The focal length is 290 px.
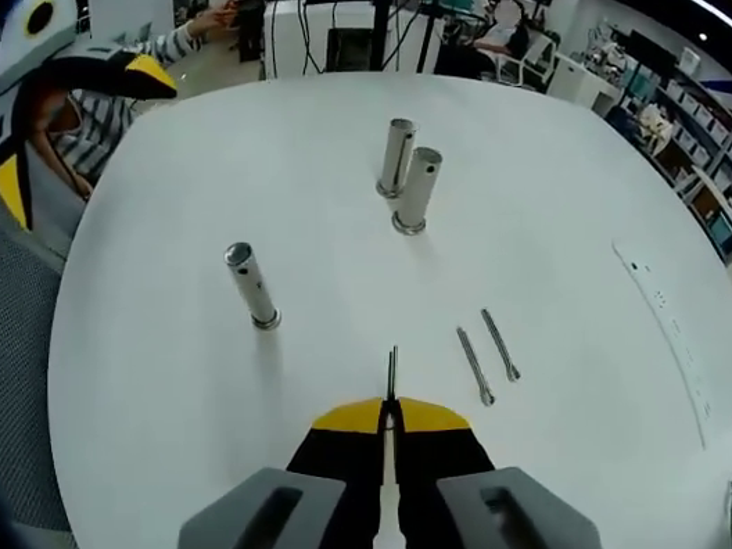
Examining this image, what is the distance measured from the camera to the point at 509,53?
1.59m

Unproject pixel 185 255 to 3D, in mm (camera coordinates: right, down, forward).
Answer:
(-138, -14, 194)

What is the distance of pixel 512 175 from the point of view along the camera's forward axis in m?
0.29

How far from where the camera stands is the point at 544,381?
164mm

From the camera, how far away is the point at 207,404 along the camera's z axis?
0.14 metres

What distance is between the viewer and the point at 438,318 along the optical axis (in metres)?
0.19

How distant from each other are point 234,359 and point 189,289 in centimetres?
6.5

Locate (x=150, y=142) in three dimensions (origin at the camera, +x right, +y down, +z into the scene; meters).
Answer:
(-0.289, -0.174, 0.284)

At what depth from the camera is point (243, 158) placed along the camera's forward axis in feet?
0.87

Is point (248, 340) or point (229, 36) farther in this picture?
point (229, 36)

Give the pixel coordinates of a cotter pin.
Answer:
[391, 372]

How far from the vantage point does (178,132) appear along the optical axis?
0.29 metres

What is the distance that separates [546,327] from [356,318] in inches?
5.56

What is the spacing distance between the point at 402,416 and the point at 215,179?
257mm

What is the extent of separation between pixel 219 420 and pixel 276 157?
0.779 ft

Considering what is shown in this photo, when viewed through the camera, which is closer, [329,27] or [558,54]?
[329,27]

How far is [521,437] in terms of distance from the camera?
0.14 meters

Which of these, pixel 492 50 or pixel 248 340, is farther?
pixel 492 50
